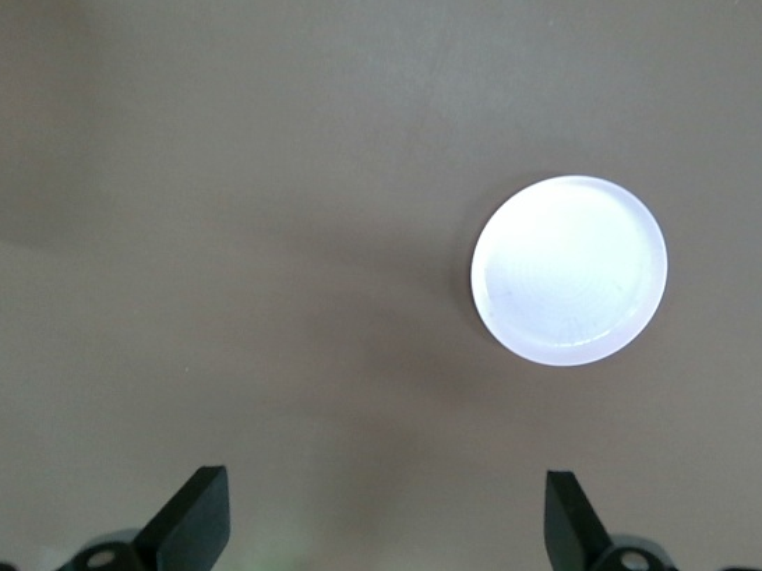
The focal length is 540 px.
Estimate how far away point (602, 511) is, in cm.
59.9
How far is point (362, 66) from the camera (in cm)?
48.8
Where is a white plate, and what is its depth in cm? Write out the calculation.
Location: (568, 267)
Edge pixels: (472, 270), (666, 270)
Apparent span = 666 − 472 = 194 px
Real span ≈ 18.5 cm
Depth = focal length × real span / apparent span = 540 × 18.5 / 194 = 51.5 cm
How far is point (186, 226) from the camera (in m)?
0.53
